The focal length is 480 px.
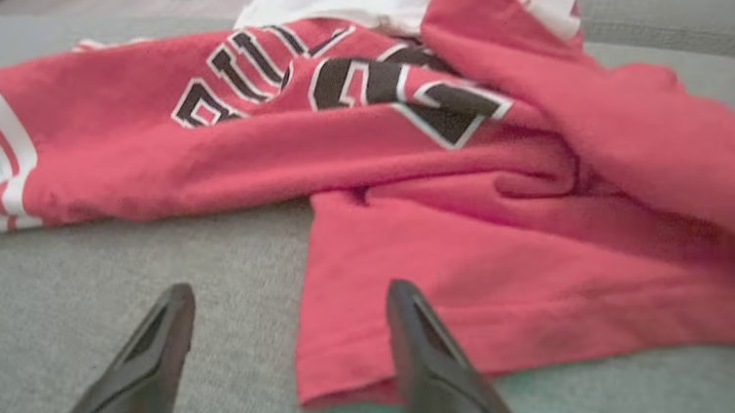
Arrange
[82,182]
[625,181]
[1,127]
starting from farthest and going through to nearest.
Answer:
[1,127]
[82,182]
[625,181]

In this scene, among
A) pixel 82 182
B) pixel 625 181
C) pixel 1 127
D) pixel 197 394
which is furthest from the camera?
pixel 1 127

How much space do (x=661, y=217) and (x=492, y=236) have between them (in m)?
0.055

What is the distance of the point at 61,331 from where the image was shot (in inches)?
5.53

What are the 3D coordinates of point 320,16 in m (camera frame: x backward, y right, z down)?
(-0.269, -0.026, -0.102)

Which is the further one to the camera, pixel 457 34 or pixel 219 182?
pixel 457 34

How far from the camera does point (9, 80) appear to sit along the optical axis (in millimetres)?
201

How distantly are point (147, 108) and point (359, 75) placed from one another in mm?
105

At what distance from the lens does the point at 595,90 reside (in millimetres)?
172

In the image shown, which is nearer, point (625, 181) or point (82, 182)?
point (625, 181)

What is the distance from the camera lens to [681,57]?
31.7cm

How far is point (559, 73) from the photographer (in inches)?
7.20

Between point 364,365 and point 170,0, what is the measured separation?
1835 mm

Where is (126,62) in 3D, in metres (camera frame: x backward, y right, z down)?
(-0.221, -0.115, -0.069)

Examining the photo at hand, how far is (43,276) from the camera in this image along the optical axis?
15.7 cm

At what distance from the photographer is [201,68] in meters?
0.232

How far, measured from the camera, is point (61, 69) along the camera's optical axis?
210mm

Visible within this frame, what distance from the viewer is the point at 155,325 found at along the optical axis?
0.090m

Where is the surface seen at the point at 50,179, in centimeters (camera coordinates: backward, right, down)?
(-17.7, -12.7, -1.2)

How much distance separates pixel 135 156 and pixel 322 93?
0.081 metres

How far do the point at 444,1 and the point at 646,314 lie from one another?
0.151 metres

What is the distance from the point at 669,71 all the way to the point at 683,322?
0.442ft

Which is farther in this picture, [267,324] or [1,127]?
[1,127]
